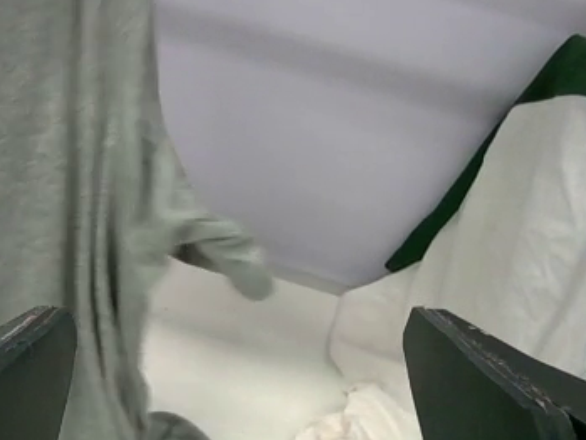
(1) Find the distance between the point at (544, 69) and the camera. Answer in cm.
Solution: ~57.5 cm.
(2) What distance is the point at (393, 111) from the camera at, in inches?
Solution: ~25.7 in.
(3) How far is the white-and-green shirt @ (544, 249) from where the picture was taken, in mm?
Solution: ~479 mm.
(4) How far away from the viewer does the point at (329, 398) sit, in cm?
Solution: ~66.7 cm.
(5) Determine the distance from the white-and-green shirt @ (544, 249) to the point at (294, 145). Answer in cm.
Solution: ~29.6 cm.
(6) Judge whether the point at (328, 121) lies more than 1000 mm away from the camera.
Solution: Nope.
